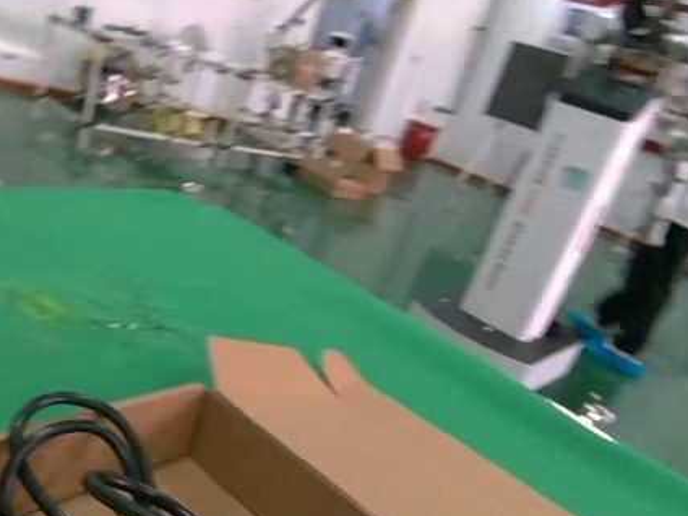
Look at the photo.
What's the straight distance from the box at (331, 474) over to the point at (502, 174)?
Around 6.53 m.

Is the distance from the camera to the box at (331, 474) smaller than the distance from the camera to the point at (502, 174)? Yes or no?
yes

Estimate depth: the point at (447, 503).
I'd say 0.41 m.

